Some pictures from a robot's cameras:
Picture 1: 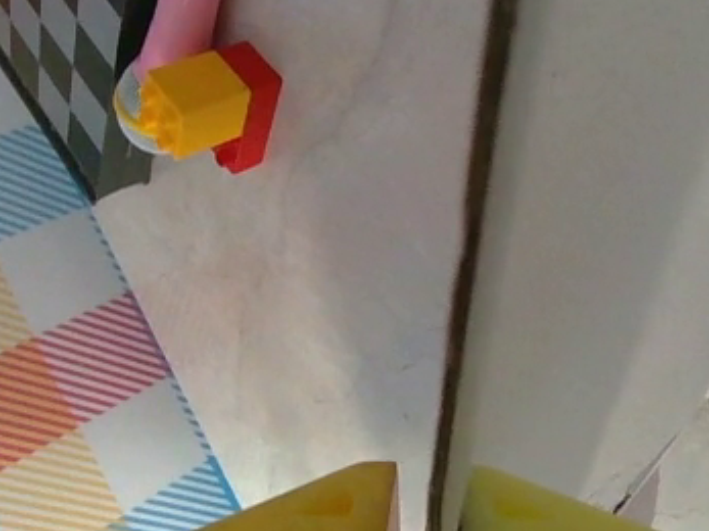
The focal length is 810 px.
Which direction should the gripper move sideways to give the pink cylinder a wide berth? right
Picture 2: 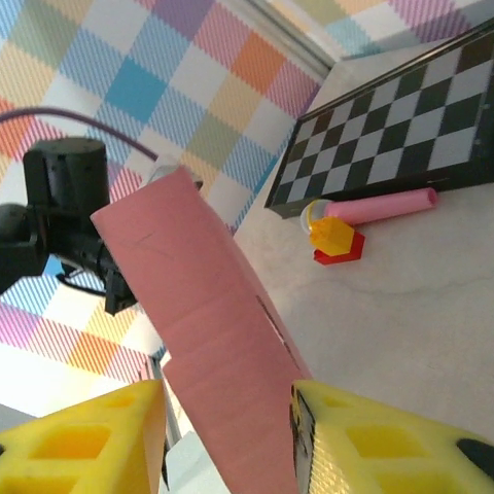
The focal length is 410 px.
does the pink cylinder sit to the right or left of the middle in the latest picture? right
